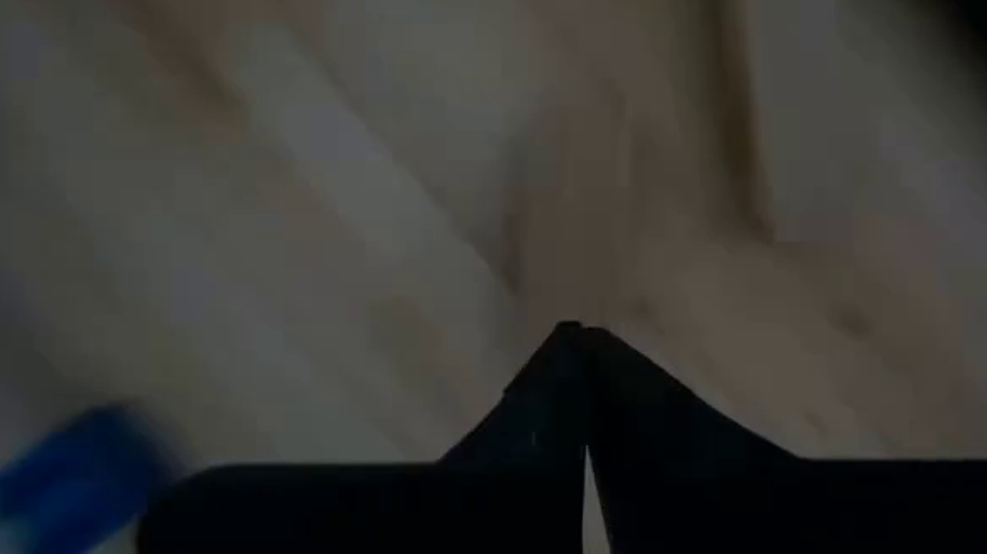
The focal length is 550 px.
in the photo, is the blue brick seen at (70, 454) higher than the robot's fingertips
No.
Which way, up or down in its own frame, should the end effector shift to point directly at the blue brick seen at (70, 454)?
The gripper should go down.
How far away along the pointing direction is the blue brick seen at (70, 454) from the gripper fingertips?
About 2.4cm.
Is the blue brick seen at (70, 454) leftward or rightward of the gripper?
Pretty sure it's left.
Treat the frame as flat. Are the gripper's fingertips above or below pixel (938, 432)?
In the frame, the gripper's fingertips are above pixel (938, 432).
